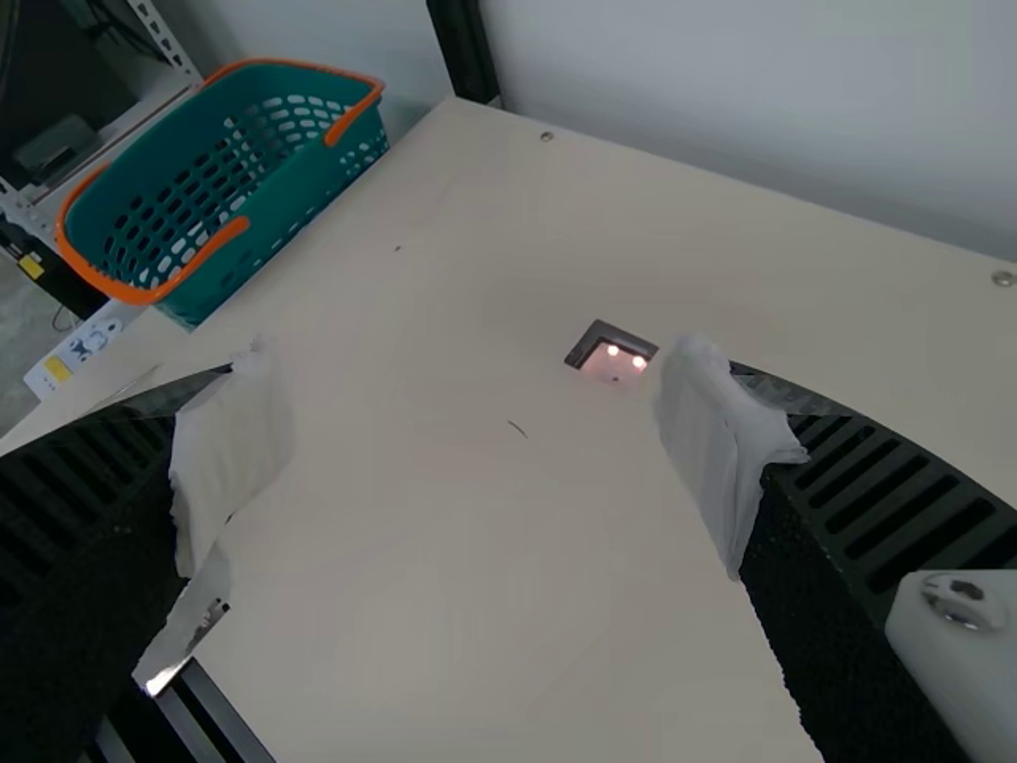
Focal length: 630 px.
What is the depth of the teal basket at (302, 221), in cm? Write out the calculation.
Physical size ~ 38.4 cm
Edges: (103, 289), (337, 72)
Size in the image = sqrt((337 - 103)**2 + (289 - 72)**2) = 319 px
Distance = focal length * physical size / size in the image = 630 * 38.4 / 319 = 75.8 cm
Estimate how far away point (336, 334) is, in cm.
60.2
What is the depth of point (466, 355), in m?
0.553
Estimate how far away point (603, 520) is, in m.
0.451
